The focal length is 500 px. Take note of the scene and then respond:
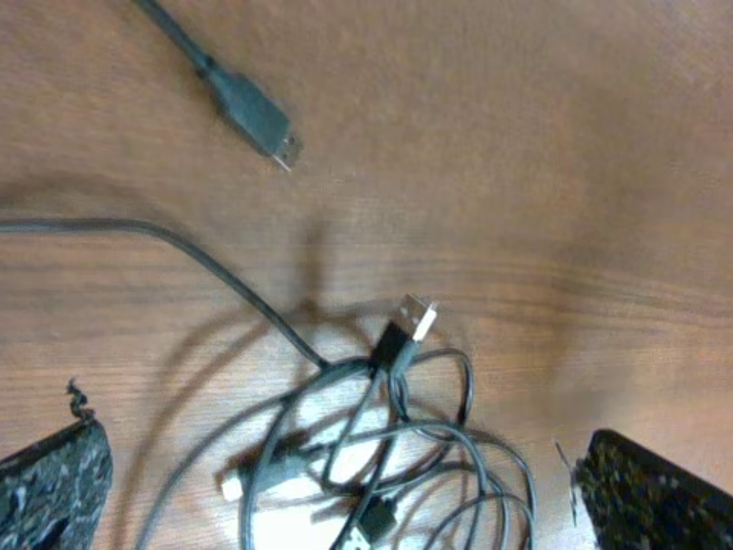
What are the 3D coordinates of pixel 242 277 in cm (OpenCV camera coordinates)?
(-4.4, 0.1, 17.5)

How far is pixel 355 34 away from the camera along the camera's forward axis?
0.184 meters

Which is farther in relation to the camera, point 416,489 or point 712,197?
point 712,197

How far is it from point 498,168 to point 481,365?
0.099m

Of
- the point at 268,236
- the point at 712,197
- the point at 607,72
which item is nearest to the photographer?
the point at 268,236

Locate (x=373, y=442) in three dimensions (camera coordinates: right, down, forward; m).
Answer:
(0.003, 0.075, 0.222)

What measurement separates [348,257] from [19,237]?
110 millimetres

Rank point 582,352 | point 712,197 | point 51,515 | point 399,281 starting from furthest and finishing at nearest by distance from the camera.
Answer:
point 712,197 → point 582,352 → point 399,281 → point 51,515

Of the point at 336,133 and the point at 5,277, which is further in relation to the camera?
the point at 336,133

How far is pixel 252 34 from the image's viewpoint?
163mm

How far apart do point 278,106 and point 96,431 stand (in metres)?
0.122

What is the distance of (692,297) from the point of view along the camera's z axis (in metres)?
0.384

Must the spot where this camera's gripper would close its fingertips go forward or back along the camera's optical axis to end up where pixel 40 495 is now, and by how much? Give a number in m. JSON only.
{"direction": "back", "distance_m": 0.023}

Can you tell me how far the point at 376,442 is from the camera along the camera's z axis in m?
0.223

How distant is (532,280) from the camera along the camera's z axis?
267 millimetres

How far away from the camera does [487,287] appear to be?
248mm

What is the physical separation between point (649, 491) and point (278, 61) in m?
0.160

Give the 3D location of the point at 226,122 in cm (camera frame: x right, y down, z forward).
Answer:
(-4.6, -5.0, 16.3)

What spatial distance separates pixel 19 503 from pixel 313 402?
137 millimetres

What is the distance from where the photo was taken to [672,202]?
0.341 m

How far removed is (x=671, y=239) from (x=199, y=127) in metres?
0.328

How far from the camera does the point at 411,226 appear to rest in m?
0.214

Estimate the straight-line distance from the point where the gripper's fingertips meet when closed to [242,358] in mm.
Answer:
95

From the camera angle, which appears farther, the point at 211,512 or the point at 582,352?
the point at 582,352

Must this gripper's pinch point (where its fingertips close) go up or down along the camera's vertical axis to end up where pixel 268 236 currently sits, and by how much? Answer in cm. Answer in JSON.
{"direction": "up", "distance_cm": 4.8}

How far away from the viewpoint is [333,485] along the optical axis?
0.698ft

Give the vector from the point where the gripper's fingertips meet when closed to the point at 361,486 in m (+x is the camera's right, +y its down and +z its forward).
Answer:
(0.000, 0.061, 0.127)
